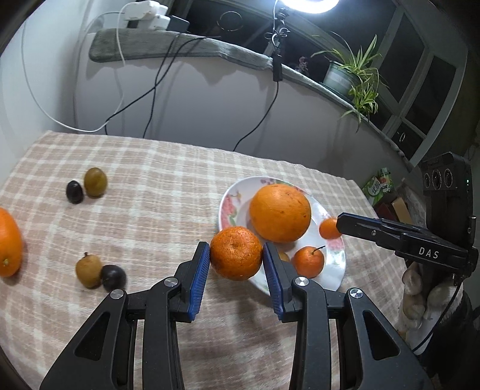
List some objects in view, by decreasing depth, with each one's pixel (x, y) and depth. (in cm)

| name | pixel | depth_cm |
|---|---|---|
| green snack bag | [372, 190] | 74.3 |
| green snack bag | [384, 176] | 68.8 |
| green potted plant | [341, 77] | 44.0 |
| white floral plate | [233, 208] | 21.3 |
| large orange | [279, 213] | 18.7 |
| small orange fruit | [308, 262] | 18.6 |
| brown green fruit | [95, 183] | 17.0 |
| small orange fruit | [235, 253] | 12.0 |
| black olive | [112, 277] | 11.7 |
| brown green fruit | [88, 268] | 11.0 |

